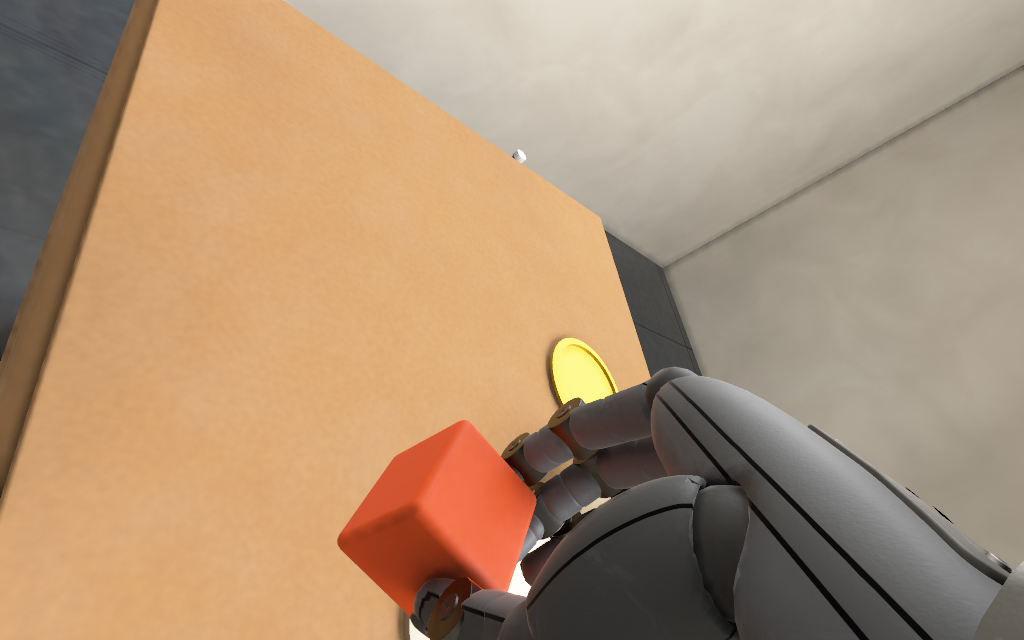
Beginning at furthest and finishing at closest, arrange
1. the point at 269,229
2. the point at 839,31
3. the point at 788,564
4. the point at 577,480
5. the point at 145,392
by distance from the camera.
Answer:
the point at 839,31
the point at 269,229
the point at 145,392
the point at 577,480
the point at 788,564

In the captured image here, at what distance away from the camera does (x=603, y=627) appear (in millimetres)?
74

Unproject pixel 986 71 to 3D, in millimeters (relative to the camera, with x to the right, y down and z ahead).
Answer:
(2135, -1118, 2273)

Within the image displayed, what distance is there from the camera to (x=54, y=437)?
21.5 centimetres

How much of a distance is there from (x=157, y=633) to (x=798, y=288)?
3.01 metres

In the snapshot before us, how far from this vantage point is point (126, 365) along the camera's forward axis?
0.25 m

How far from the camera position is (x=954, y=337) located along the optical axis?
2.20 metres

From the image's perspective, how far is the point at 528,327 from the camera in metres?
0.52

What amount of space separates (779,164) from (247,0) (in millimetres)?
2746

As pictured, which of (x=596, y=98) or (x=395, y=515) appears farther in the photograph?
(x=596, y=98)

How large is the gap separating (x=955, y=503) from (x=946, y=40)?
6.259 ft

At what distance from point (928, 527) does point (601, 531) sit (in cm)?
4.1

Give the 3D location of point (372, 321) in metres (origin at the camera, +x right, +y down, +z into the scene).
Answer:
(-0.103, 0.001, 0.372)

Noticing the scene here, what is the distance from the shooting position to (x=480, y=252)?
1.696ft

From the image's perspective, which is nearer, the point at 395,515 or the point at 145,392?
the point at 395,515

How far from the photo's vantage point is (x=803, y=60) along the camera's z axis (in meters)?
2.06

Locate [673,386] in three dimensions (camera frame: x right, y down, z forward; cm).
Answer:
(3.5, 1.4, 10.9)

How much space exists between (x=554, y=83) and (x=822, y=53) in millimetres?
1107

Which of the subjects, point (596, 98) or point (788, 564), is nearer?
point (788, 564)

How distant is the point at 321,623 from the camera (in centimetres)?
25.8

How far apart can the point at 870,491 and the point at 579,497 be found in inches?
3.76

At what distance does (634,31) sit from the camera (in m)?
1.84

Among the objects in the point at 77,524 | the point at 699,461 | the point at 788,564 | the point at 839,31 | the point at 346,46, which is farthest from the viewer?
the point at 839,31
